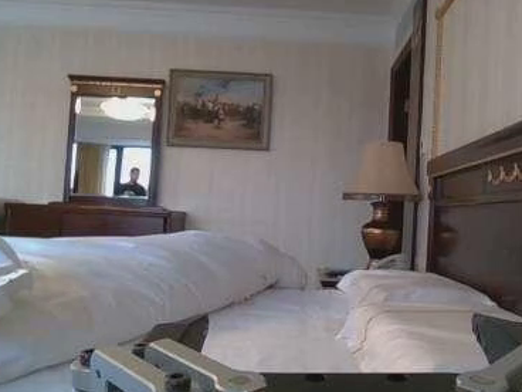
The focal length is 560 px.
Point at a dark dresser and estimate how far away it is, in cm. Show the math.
Position in the image: (48, 220)
Endpoints: (6, 220), (185, 220)
Size in the image = 185 - 6 = 179 px
True size ~ 119.9 cm
Distance = focal length * true size / size in the image = 560 * 119.9 / 179 = 375.1 cm
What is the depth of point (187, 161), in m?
4.28
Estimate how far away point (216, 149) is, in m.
4.29
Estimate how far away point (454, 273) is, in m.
2.19
